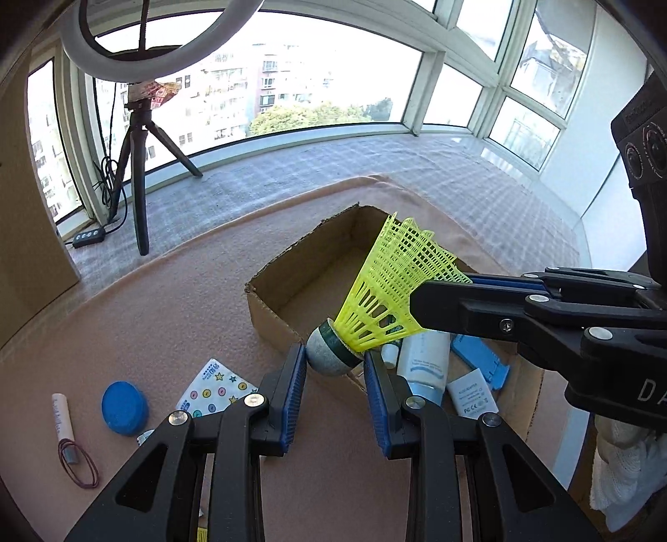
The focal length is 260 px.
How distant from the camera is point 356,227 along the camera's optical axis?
11.58 inches

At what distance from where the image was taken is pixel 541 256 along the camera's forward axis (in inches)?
17.18

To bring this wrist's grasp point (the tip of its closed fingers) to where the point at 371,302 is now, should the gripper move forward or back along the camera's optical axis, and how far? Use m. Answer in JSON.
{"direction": "back", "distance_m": 0.022}

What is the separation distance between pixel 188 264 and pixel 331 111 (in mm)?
530

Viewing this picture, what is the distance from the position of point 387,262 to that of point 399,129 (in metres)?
0.806

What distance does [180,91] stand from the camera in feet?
0.939

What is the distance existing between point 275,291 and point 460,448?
0.195m

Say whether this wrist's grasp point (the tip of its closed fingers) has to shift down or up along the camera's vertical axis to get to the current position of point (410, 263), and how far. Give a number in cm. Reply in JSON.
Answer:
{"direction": "up", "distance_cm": 4.3}

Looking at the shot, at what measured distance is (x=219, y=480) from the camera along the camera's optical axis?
42 millimetres

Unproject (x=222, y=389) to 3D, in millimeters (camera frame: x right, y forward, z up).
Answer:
(-84, 167, -78)

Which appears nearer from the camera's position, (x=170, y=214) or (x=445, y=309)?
(x=445, y=309)

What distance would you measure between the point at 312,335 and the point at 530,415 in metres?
0.202

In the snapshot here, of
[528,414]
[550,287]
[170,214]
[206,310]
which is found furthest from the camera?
[170,214]

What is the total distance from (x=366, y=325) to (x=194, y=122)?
19.00 inches

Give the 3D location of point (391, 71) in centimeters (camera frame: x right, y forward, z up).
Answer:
(16.4, 54.4, 62.0)

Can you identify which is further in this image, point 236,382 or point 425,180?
point 425,180

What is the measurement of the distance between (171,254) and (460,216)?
19.03 inches

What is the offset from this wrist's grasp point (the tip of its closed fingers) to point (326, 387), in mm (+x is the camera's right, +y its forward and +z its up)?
(-7, 73, -51)

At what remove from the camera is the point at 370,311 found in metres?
0.108

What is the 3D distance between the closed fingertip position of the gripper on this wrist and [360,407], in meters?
0.083

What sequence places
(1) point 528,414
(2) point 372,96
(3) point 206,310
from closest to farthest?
(1) point 528,414
(3) point 206,310
(2) point 372,96

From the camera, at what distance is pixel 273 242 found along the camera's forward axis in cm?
30.6

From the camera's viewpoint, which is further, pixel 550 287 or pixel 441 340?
pixel 441 340

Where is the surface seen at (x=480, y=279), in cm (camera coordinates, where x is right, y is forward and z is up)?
(6.0, 9.5, 0.2)

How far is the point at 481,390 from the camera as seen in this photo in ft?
0.604

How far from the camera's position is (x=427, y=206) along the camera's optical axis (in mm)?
419

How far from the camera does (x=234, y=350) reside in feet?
0.707
